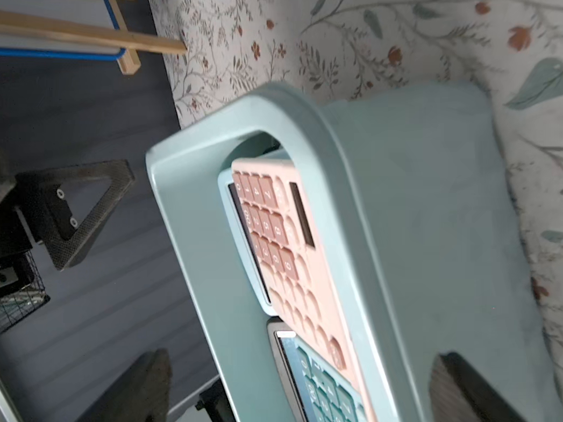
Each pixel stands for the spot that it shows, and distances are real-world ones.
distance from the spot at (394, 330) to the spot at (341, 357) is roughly 9 cm
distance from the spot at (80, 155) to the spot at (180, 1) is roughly 28 cm
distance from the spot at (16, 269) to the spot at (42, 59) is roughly 40 cm
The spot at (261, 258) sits 26 cm from the camera.
